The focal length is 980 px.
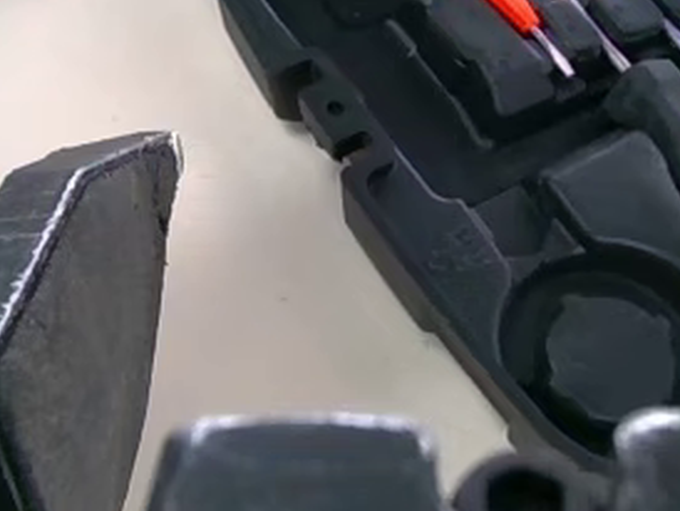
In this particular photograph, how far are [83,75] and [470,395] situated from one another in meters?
0.14

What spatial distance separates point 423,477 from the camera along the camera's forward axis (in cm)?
5.3

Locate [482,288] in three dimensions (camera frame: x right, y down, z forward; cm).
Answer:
(3.1, 0.7, 21.4)

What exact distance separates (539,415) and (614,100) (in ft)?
0.28

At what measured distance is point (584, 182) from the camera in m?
0.23

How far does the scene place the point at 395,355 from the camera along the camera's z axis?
0.24 metres

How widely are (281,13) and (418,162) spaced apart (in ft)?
0.20

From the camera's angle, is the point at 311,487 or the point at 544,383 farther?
the point at 544,383

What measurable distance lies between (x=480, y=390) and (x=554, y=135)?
71mm

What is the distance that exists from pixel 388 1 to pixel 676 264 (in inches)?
4.24

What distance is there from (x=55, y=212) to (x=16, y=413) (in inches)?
0.66

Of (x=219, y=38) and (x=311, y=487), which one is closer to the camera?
(x=311, y=487)

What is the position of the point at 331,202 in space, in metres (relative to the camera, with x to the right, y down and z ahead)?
(-0.002, -0.014, 0.259)

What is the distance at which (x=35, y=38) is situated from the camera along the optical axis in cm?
28.0

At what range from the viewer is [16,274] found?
6.9cm

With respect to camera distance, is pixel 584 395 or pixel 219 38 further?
pixel 219 38

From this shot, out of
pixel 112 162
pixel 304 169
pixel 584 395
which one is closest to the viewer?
pixel 112 162

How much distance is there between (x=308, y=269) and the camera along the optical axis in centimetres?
24.9

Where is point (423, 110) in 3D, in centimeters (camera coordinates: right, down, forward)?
(2.2, -3.8, 25.0)

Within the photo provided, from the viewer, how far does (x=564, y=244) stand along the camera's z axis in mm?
222

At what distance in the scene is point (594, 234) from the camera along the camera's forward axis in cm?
21.9

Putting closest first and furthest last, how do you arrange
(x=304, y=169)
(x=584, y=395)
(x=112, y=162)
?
(x=112, y=162) → (x=584, y=395) → (x=304, y=169)

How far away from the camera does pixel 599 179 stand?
226 millimetres
